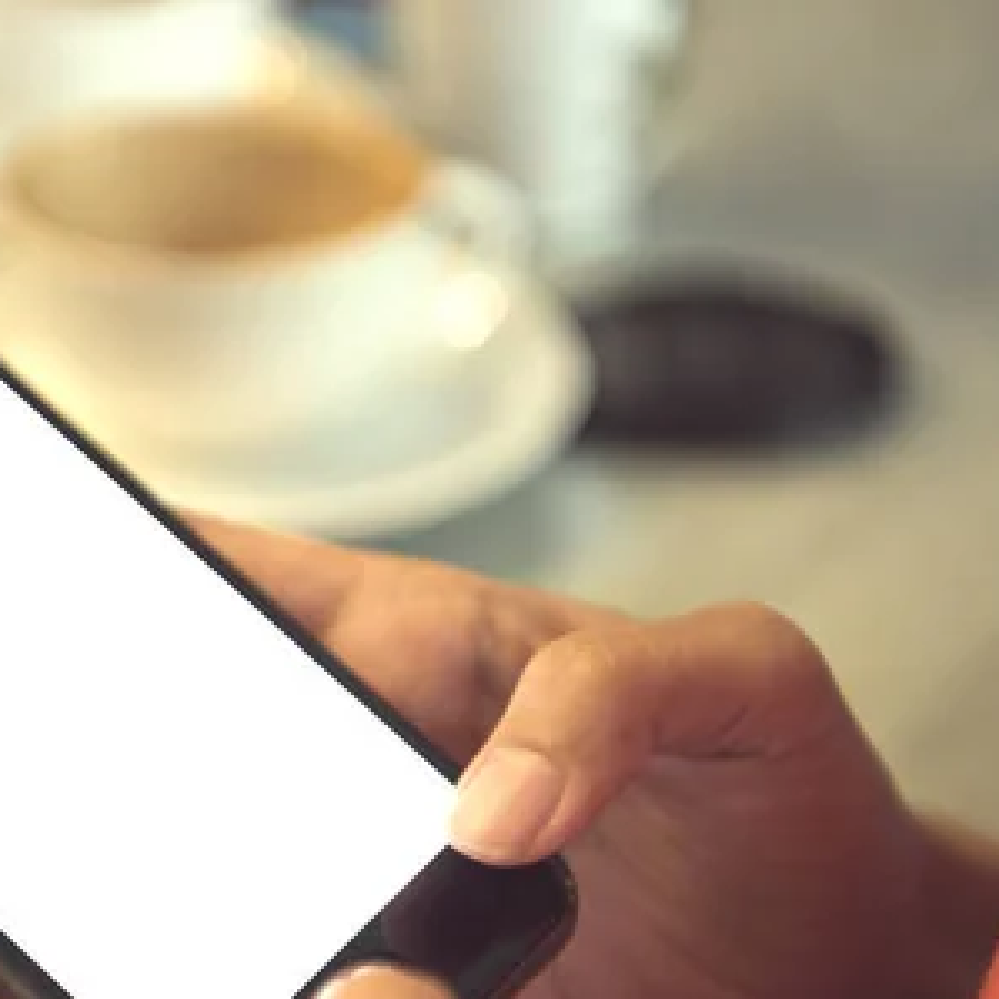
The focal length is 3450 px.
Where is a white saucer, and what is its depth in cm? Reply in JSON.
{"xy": [369, 439], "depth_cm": 61.5}
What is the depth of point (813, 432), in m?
0.620
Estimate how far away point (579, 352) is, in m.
0.635
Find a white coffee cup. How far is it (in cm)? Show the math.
Position in the image: (238, 268)
Opposite edges: (5, 282), (526, 242)
Size in pixels = √((526 − 5)² + (282 − 242)²) = 523 px
True size ≈ 9.2 cm
Distance from the camera = focal length × true size ÷ size in pixels = 3450 × 9.2 ÷ 523 = 60.7 cm
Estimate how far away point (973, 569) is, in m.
0.594
